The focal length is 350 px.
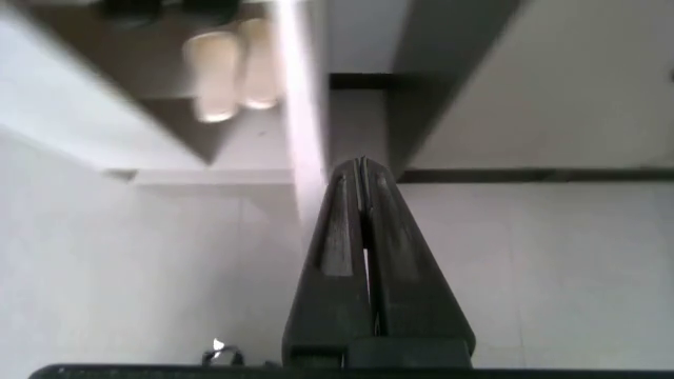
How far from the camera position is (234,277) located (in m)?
0.92

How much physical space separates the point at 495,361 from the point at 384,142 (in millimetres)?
674

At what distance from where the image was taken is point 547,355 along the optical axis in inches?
35.75

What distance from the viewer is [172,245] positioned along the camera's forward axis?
93.7 cm

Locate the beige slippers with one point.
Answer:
(229, 72)

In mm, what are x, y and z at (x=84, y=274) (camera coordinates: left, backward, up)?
(673, -920, -233)

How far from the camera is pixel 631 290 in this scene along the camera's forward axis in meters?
0.93

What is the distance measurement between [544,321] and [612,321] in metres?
0.18

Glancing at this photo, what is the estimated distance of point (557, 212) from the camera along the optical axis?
963 mm

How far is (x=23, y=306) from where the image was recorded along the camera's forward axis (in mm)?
907

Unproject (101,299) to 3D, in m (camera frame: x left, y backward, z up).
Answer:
(0.620, -0.909, -0.298)

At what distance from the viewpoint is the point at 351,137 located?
106.3 cm

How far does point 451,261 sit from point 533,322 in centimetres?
27.1

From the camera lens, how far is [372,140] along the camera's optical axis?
1.06 m

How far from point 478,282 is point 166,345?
2.756 ft
